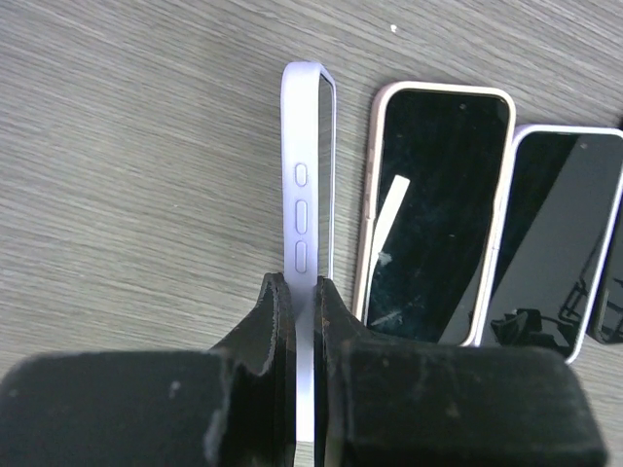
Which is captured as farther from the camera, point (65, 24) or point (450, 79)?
point (450, 79)

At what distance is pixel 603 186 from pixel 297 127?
19.6cm

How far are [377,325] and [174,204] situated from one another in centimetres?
12.7

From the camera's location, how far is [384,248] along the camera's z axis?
0.203 meters

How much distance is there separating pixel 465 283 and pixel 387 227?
6.0cm

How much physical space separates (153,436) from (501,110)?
0.211 metres

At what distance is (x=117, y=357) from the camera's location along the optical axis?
0.033 metres

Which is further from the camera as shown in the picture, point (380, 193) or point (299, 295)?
point (380, 193)

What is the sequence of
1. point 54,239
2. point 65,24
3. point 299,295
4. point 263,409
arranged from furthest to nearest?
point 54,239 > point 65,24 > point 299,295 > point 263,409

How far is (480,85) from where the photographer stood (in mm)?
198

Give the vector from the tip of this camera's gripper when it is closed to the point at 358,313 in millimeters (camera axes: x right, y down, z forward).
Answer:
(29, 25, 63)

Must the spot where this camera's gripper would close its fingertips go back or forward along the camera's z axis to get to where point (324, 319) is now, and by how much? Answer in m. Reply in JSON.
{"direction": "back", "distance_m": 0.055}

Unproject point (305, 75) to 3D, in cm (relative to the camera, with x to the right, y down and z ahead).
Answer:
(-0.2, -4.8, 11.5)

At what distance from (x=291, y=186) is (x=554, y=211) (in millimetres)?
170

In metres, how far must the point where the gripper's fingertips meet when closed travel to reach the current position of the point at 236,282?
0.070

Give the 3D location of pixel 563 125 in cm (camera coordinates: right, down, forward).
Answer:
(13.4, -5.9, 20.2)

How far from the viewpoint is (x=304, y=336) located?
12.8cm

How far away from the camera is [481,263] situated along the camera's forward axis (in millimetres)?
215

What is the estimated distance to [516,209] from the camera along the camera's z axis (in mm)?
210

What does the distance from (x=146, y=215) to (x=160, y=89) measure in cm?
6.1

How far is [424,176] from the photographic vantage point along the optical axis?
19.5 cm

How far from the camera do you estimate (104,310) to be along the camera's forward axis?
20.1cm

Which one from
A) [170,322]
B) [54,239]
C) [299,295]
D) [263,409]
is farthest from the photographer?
[170,322]

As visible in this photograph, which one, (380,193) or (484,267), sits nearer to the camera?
(380,193)

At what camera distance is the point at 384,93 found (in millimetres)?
180

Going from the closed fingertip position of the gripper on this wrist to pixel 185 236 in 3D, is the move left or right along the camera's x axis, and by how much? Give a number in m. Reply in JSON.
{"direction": "left", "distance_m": 0.062}

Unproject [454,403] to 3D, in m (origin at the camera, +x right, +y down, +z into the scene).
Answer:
(0.012, 0.014, 0.031)
